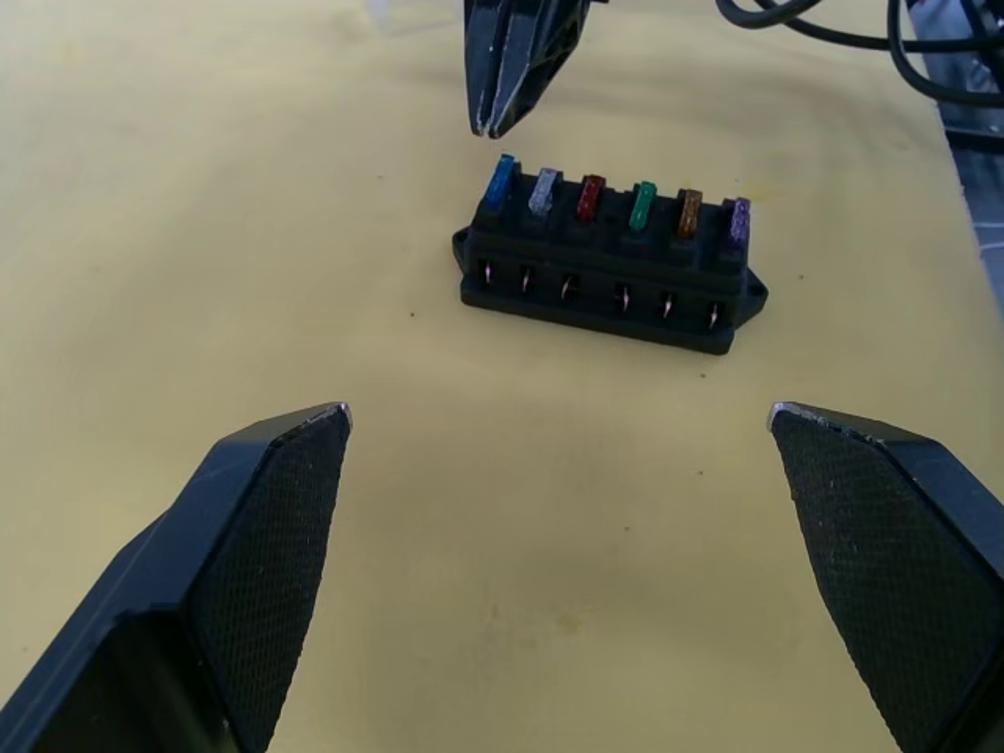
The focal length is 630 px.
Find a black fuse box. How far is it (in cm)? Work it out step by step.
Pixel: (643, 265)
Edge pixels: (465, 228), (761, 282)
Size in pixels = √((761 - 465)² + (282 - 228)²) = 301 px
Physical size ≈ 10.2 cm
Depth = focal length · physical size / size in pixels = 630 · 10.2 / 301 = 21.3 cm
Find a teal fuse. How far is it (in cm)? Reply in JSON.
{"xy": [647, 192], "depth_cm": 19.5}
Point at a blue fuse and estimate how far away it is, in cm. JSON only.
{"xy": [496, 195], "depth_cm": 20.1}
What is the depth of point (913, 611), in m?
0.068
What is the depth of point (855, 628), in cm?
7.9
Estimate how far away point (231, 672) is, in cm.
6.3
